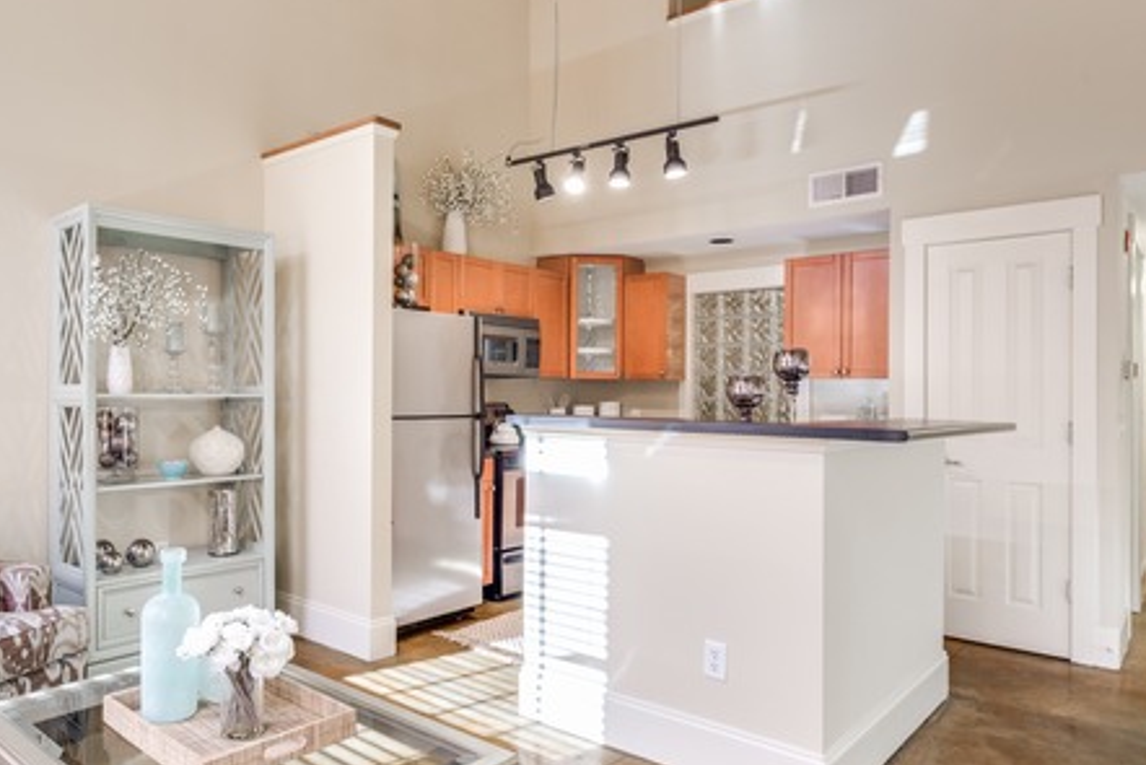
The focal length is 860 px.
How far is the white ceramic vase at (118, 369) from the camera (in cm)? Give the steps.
Edges: (118, 343), (120, 396)
Actual size ≈ 23.0 cm
Apparent size = √((120 - 118)² + (396 - 343)²) = 53 px
Depth = focal length · actual size / apparent size = 860 · 23.0 / 53 = 373.2 cm
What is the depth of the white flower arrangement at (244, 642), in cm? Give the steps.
Edges: (183, 635), (295, 653)
Actual size ≈ 24.0 cm
Apparent size = √((295 - 183)² + (653 - 635)²) = 113 px
Depth = focal length · actual size / apparent size = 860 · 24.0 / 113 = 182.7 cm
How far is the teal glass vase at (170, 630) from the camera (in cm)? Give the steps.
Edges: (171, 546), (171, 723)
Actual size ≈ 40.0 cm
Apparent size = 723 - 546 = 177 px
Depth = focal length · actual size / apparent size = 860 · 40.0 / 177 = 194.4 cm
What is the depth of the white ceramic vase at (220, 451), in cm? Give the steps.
Edges: (187, 451), (245, 451)
Actual size ≈ 27.6 cm
Apparent size = 245 - 187 = 58 px
Depth = focal length · actual size / apparent size = 860 · 27.6 / 58 = 409.2 cm
